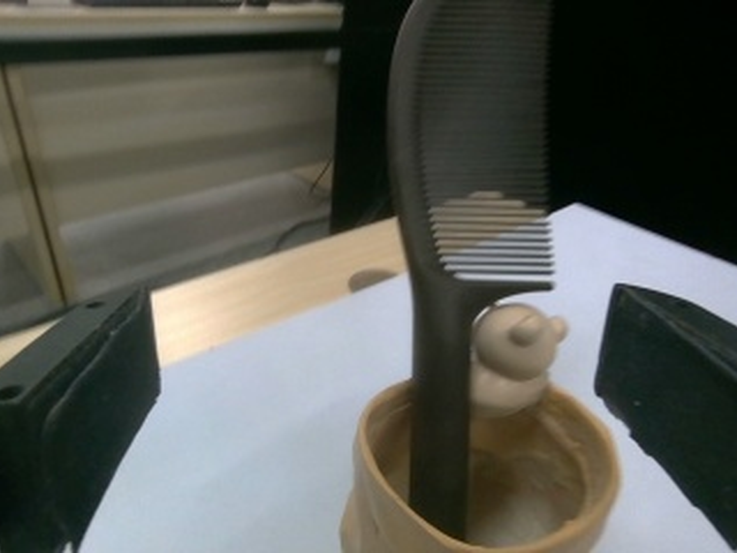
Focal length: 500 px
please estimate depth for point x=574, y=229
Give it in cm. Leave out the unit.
46.8

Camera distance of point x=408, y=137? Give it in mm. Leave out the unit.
157

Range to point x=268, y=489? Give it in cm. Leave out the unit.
21.0

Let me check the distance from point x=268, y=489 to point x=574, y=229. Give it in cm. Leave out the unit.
36.9

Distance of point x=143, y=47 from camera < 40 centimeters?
no

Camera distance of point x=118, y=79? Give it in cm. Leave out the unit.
115.1

